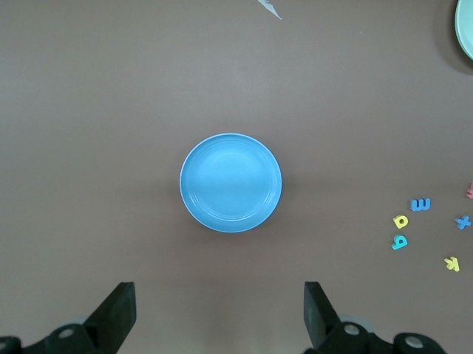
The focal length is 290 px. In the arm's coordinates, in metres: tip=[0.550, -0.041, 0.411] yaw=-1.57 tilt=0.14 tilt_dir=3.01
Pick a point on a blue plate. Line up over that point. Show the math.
Blue plate: at (230, 172)
Going straight down, the gripper lands at: (237, 165)
Gap right in the picture ≈ -0.013 m
Gap up in the picture ≈ -0.015 m
Picture right, in the arm's axes = (cos(yaw), sin(yaw)) = (cos(-1.57), sin(-1.57)) = (0.001, -1.000)
Picture up, in the arm's axes = (-sin(yaw), cos(yaw)) = (1.000, 0.001)
Move = gap right × picture right + gap up × picture up = -0.013 × (0.001, -1.000) + (-0.015) × (1.000, 0.001) = (-0.015, 0.013) m
New position = tip + move = (0.550, -0.041) + (-0.015, 0.013) = (0.535, -0.028) m
Length of the move = √((-0.015)² + 0.013²) = 0.01985 m
Lined up before the move (within 0.02 m)? 0.01985 < 0.02, so yes
